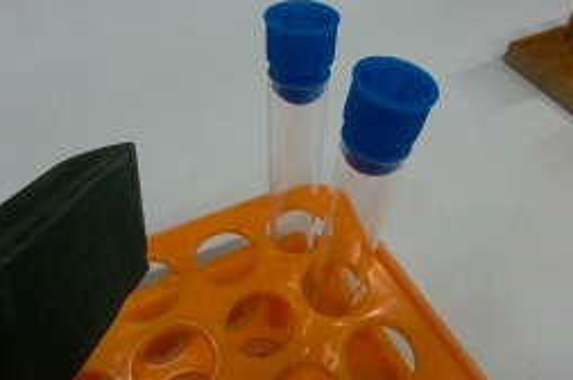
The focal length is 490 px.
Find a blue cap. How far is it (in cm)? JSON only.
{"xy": [302, 19], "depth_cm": 10.9}
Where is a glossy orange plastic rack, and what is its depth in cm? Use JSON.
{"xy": [218, 347], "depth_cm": 12.1}
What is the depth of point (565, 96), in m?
0.29
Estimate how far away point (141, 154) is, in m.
0.23
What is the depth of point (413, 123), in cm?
9.0
